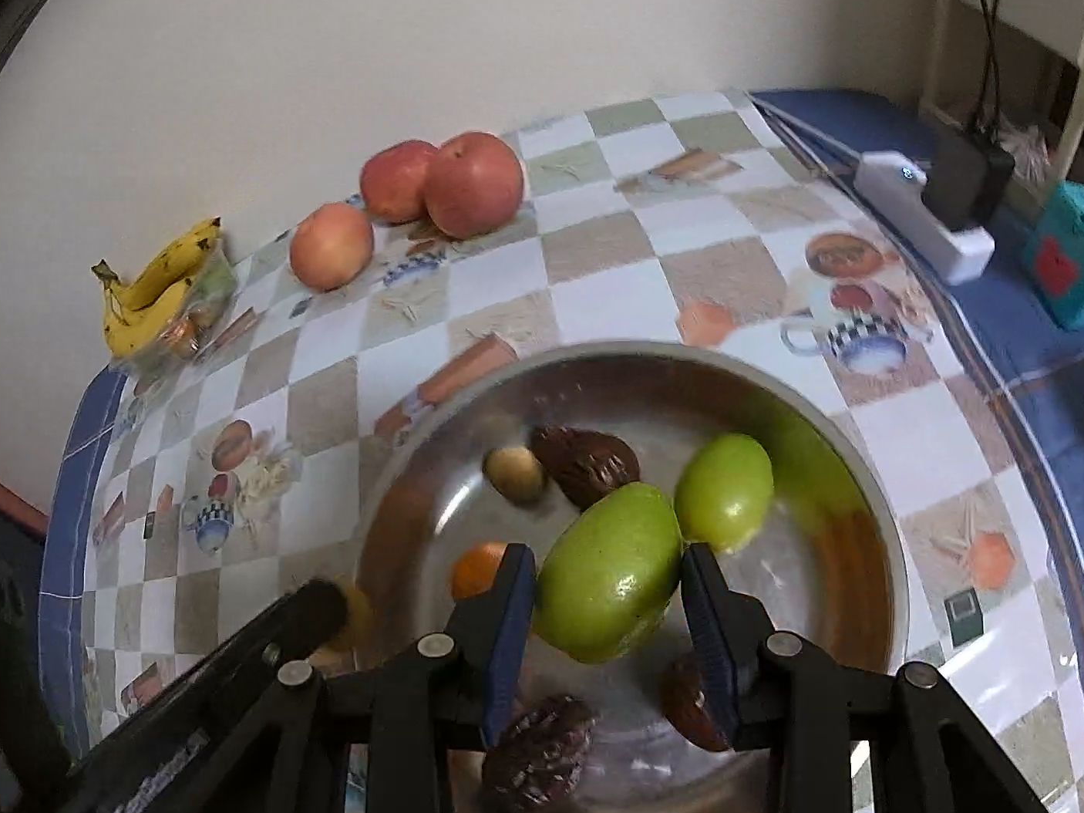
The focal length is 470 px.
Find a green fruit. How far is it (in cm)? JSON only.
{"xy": [607, 581], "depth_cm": 11.1}
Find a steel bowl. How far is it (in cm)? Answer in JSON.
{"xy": [663, 811], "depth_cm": 14.2}
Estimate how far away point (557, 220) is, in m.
0.302
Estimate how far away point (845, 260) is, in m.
0.239
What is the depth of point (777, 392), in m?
0.187
